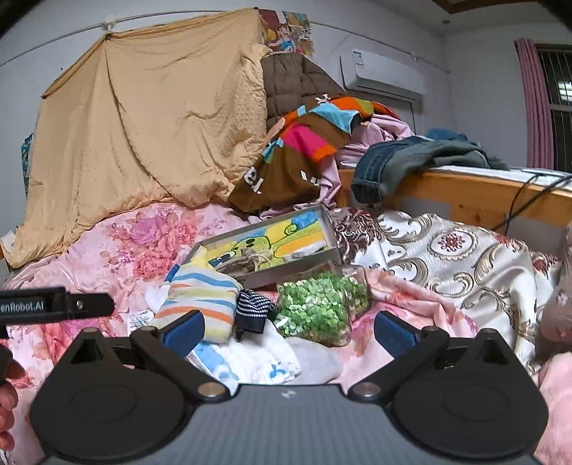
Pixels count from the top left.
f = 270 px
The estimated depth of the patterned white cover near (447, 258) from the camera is 0.358 m.
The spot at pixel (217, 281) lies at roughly 0.380 m from the camera.
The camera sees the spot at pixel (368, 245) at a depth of 0.466 m.
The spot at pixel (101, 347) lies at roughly 0.064 m from the camera.
